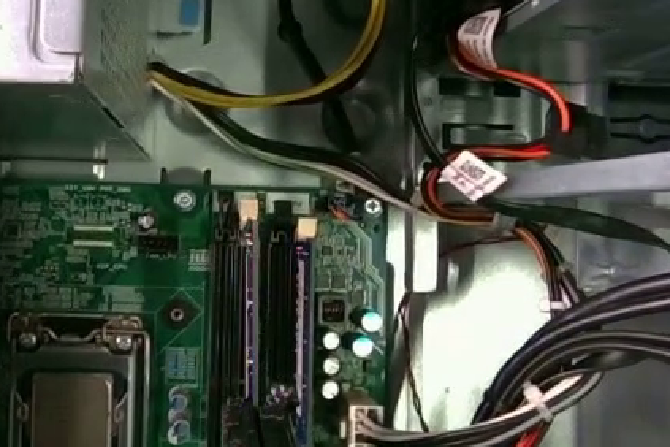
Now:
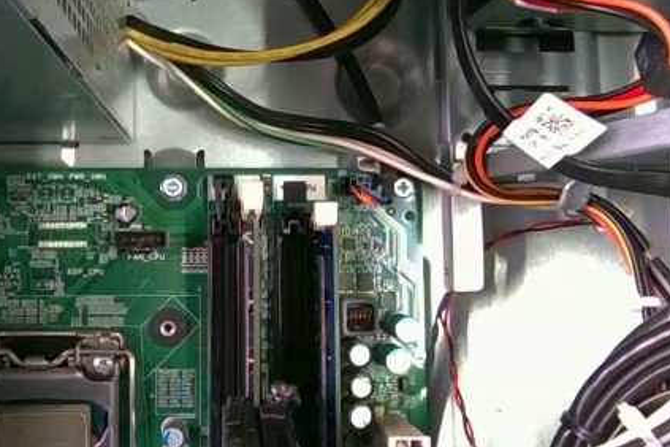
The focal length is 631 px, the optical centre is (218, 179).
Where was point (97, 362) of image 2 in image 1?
[119, 340]
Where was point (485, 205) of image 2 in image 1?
[439, 222]
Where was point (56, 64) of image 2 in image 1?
[109, 124]
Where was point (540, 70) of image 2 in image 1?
[490, 111]
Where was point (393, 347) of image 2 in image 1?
[359, 336]
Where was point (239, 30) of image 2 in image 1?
[243, 70]
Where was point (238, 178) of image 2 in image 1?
[237, 194]
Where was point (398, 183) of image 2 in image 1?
[368, 202]
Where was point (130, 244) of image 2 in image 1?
[149, 246]
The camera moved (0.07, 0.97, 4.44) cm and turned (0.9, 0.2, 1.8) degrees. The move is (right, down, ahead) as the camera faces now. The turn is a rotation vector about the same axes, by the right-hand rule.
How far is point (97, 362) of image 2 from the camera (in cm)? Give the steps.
In image 1: (119, 340)
Lens distortion: small
With the camera's turn undone = (119, 340) rotated by (-0.9, -0.2, -1.8) degrees = (122, 354)
Shift in x = 122 - 97 = 25 px
Pixels from centre = 122 - 218 = -96 px
Depth = (focal length * move right - pixels from centre * move ahead) / shift = (631 * 0.07 - (-96) * 4.44) / 25 = (44.17 - (-426.24)) / 25 = 470.41 / 25 = 18.8 cm
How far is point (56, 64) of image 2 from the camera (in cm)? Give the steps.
In image 1: (109, 124)
Lens distortion: small
With the camera's turn undone = (109, 124) rotated by (-0.9, -0.2, -1.8) degrees = (105, 137)
Shift in y = 137 - 64 = 73 px
Pixels from centre = 137 - 179 = -42 px
Depth = (focal length * move down - pixels from centre * move ahead) / shift = (631 * 0.97 - (-42) * 4.44) / 73 = (612.07 - (-186.48)) / 73 = 798.55 / 73 = 10.9 cm
